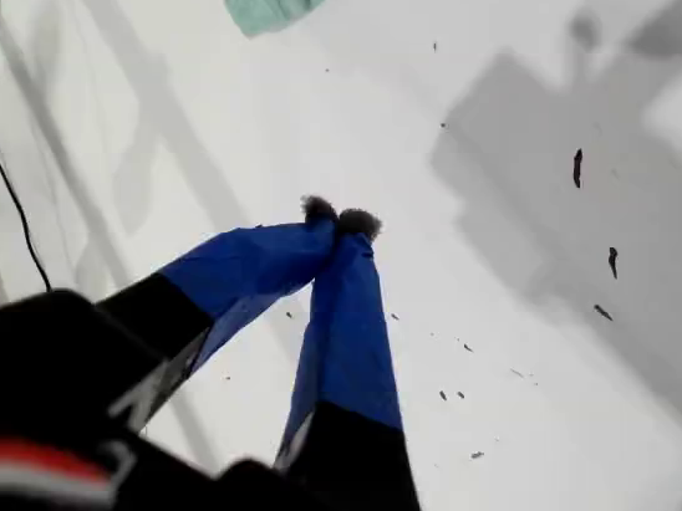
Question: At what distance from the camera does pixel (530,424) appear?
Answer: about 203 millimetres

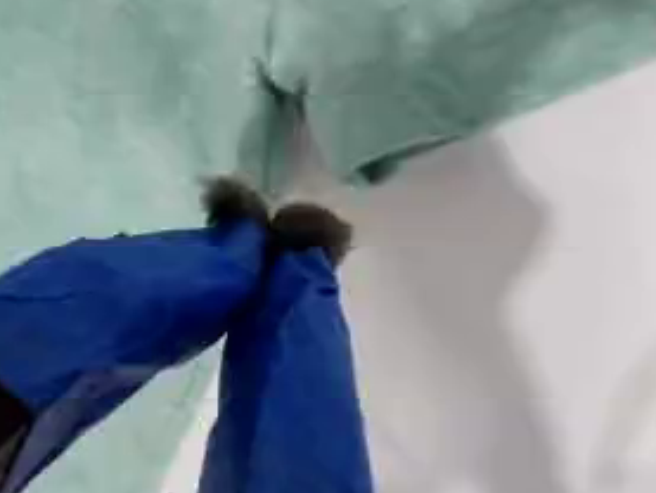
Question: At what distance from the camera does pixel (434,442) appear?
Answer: about 271 millimetres

